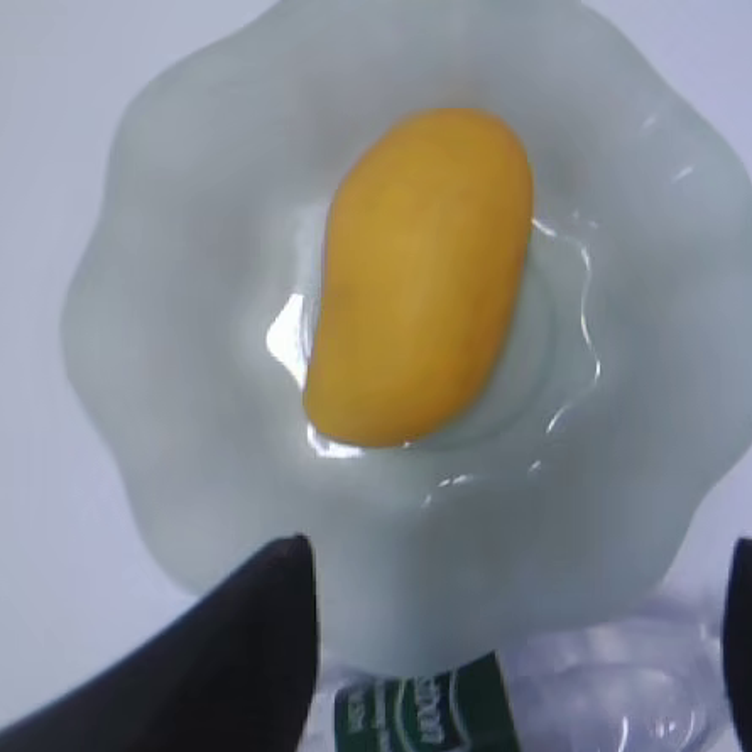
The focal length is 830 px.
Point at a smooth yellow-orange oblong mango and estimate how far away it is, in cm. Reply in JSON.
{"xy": [430, 215], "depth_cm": 25.4}
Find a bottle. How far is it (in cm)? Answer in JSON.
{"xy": [607, 708], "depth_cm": 28.0}
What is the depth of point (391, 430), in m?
0.270
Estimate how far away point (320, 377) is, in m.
0.267
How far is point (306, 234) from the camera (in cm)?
30.2
